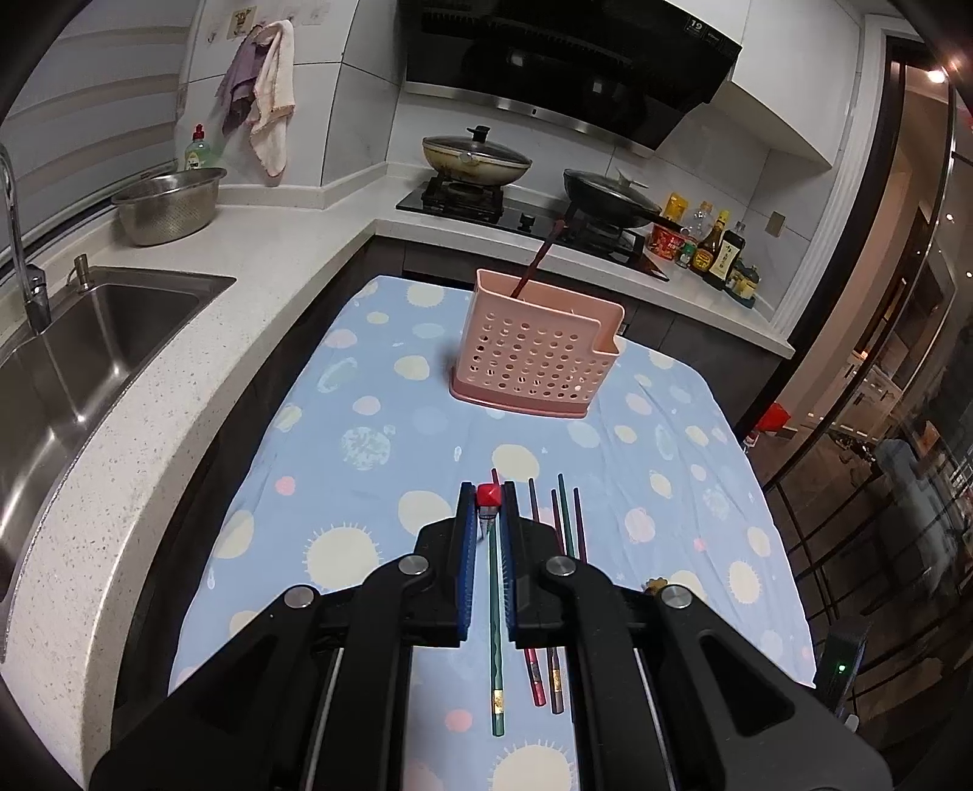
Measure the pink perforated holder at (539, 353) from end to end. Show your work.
Real size ≈ 15.8 cm
Edges: (523, 412), (554, 286)
Apparent size = √((554 − 523)² + (412 − 286)²) = 130 px
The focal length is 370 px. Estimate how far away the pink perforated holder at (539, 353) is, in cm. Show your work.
Distance = focal length × real size / apparent size = 370 × 15.8 / 130 = 45.0 cm
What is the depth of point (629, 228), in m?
1.018
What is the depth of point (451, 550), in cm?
8.3
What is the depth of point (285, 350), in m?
0.465
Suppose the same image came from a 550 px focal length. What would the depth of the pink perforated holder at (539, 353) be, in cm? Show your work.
Distance = focal length × real size / apparent size = 550 × 15.8 / 130 = 66.8 cm
